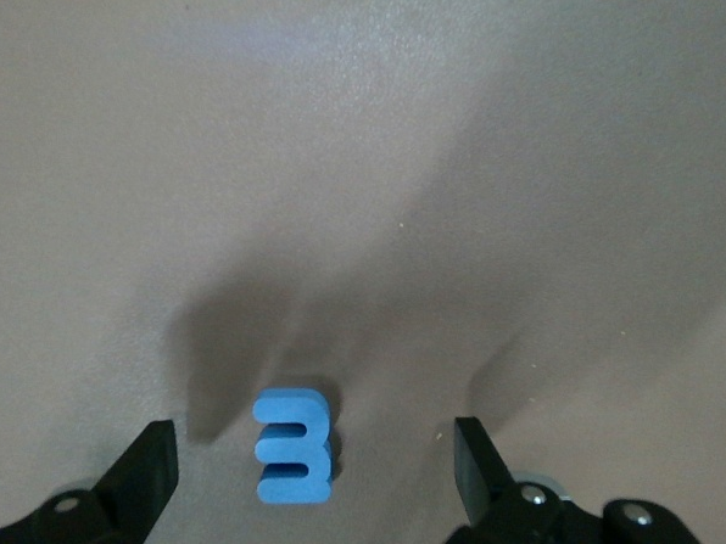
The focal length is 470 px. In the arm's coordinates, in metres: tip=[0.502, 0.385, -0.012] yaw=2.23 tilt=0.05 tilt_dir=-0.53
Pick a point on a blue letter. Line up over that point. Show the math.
Blue letter: at (294, 443)
Going straight down, the gripper lands at: (316, 425)
Error right in the picture ≈ -0.006 m
Error up in the picture ≈ 0.001 m
Picture right, in the arm's axes = (cos(yaw), sin(yaw)) = (cos(2.23), sin(2.23)) = (-0.612, 0.790)
Picture up, in the arm's axes = (-sin(yaw), cos(yaw)) = (-0.790, -0.612)
Move = error right · picture right + error up · picture up = -0.006 · (-0.612, 0.790) + 0.001 · (-0.790, -0.612) = (0.003, -0.005) m
Goal = tip + move = (0.502, 0.385) + (0.003, -0.005) = (0.505, 0.380) m
Length of the move = √(0.003² + (-0.005)²) = 0.006 m
Lined up before moving (within 0.02 m)? 0.006 < 0.02, so yes
